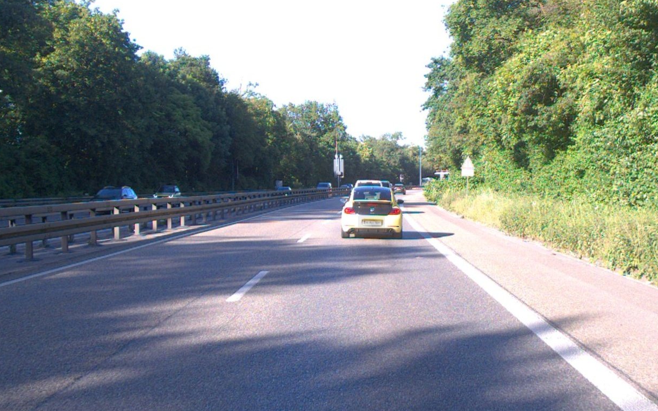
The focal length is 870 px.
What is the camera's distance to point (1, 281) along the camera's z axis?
44.1 ft

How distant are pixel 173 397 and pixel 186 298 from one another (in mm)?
5333

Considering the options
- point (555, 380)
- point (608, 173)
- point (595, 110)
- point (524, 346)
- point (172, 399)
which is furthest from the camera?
point (595, 110)

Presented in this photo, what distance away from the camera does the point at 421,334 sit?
8.90 m

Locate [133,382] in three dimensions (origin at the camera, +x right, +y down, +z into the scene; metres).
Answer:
(-1.50, 1.30, 6.82)

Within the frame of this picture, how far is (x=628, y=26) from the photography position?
925 inches

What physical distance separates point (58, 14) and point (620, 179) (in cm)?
5227

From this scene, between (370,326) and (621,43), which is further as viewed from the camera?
(621,43)

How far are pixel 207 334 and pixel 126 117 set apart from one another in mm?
66727

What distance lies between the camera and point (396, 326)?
9.33m

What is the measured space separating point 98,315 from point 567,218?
50.4 ft

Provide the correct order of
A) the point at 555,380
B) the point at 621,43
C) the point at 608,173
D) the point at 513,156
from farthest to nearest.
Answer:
the point at 513,156 → the point at 608,173 → the point at 621,43 → the point at 555,380

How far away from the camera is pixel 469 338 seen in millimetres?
8687

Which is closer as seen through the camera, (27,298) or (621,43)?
(27,298)

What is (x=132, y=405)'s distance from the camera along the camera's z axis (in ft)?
20.0

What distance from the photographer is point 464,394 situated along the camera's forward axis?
6.40 meters

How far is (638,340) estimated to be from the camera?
337 inches

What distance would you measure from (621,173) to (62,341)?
21.4m

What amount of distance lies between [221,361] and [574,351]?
10.7 ft

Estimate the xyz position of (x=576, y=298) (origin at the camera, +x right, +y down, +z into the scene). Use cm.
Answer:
(342, 123, 1188)

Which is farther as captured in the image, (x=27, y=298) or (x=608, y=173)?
(x=608, y=173)

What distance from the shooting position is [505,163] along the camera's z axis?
52633 millimetres

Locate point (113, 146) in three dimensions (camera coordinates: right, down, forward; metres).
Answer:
(-16.19, -4.25, 66.53)
